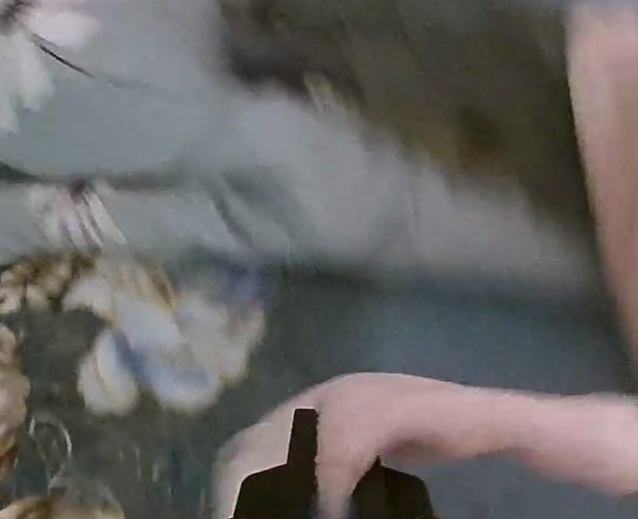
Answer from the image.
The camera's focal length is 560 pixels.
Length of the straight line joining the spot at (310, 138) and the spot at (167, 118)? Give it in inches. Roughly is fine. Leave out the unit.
5

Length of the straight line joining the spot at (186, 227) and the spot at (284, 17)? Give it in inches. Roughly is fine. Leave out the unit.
8

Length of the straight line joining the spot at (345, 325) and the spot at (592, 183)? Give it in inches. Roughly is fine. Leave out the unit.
8

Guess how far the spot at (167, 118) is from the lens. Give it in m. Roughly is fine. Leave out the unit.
0.41

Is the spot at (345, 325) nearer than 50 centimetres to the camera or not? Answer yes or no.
Yes

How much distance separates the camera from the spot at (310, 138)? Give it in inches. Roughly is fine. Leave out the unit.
15

